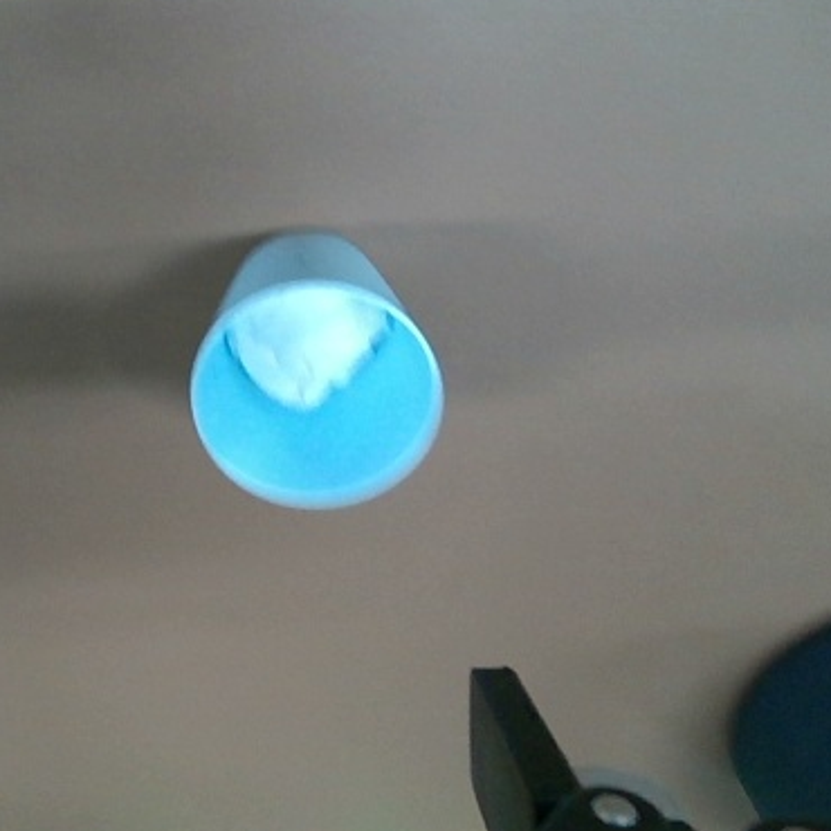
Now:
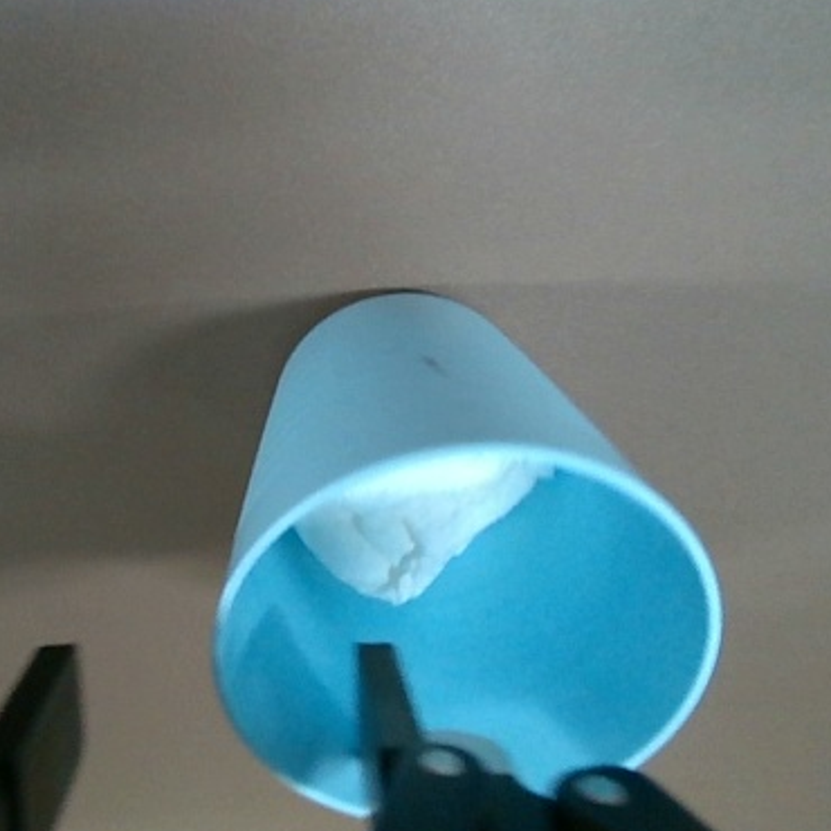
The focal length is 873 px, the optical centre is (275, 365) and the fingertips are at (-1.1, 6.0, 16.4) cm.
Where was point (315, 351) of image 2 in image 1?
[254, 258]
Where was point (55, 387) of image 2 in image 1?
[100, 288]
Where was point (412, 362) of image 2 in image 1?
[301, 258]
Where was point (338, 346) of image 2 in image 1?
[268, 254]
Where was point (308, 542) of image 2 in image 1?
[246, 365]
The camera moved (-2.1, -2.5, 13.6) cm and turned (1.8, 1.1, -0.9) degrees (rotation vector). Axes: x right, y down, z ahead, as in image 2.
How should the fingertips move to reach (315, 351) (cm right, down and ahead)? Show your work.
Match in image 1: (254, 258)
Lens distortion: small
Corrected for the turn = (254, 258) rotated by (-1.8, -1.1, 0.9) degrees = (239, 285)
Parallax in x = 239 - 315 = -76 px
Pixels from centre = 239 - 275 = -36 px
Depth = (focal length * move right - pixels from centre * move ahead) / parallax = (873 * (-2.1) - (-36) * 13.6) / (-76) = (-1833.3 - (-489.6)) / (-76) = -1343.7 / (-76) = 17.7 cm
Right of the camera = (x - centre x) * depth / focal length = (315 - 275) * 17.7 / 873 = 0.8 cm
Down from the camera = (y - centre y) * depth / focal length = (351 - 365) * 17.7 / 873 = -0.3 cm
From the fingertips = (right, down, depth) - fingertips = (0.8, -0.3, 17.7) - (-1.1, 6.0, 16.4) = (1.9, -6.3, 1.3) cm
Would the fingertips close on that exact spot? no
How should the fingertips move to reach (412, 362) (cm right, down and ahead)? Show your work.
Match in image 1: (301, 258)
Lens distortion: small
Corrected for the turn = (301, 258) rotated by (-1.8, -1.1, 0.9) degrees = (286, 286)
Parallax in x = 286 - 412 = -126 px
Pixels from centre = 286 - 275 = 11 px
Depth = (focal length * move right - pixels from centre * move ahead) / parallax = (873 * (-2.1) - 11 * 13.6) / (-126) = (-1833.3 - 149.6) / (-126) = -1982.9 / (-126) = 15.7 cm
Right of the camera = (x - centre x) * depth / focal length = (412 - 275) * 15.7 / 873 = 2.5 cm
Down from the camera = (y - centre y) * depth / focal length = (362 - 365) * 15.7 / 873 = -0.1 cm
From the fingertips = (right, down, depth) - fingertips = (2.5, -0.1, 15.7) - (-1.1, 6.0, 16.4) = (3.6, -6.1, -0.7) cm
Would the fingertips close on that exact spot? no
